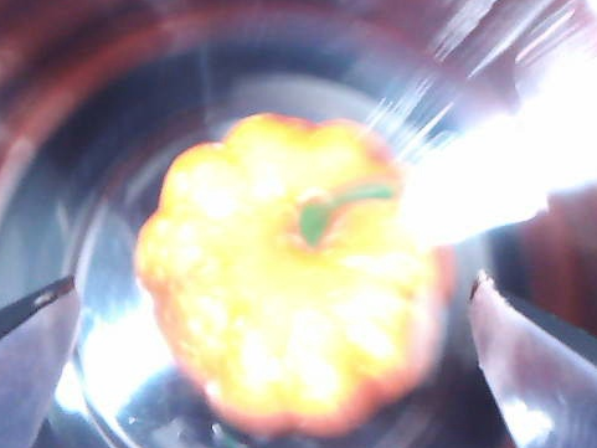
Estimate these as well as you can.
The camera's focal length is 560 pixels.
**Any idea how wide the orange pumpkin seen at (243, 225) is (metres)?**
0.066 m

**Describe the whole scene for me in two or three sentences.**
A yellow-orange pumpkin with a green stem sits in what looks like a shiny, round metallic or glass container. Two gripper fingers come in from the lower left and lower right, one on each side of it. The image is blurry and overexposed, with strong glare at the upper right.

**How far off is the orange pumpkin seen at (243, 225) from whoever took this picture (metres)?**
0.132 m

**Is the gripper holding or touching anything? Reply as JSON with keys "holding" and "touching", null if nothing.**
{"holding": null, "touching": null}

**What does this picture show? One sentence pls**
A blurry, overexposed close-up of a yellow-orange pumpkin with a green stem, with a gripper finger on either side.

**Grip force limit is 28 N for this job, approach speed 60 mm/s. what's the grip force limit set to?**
The grip force limit is 28 N.

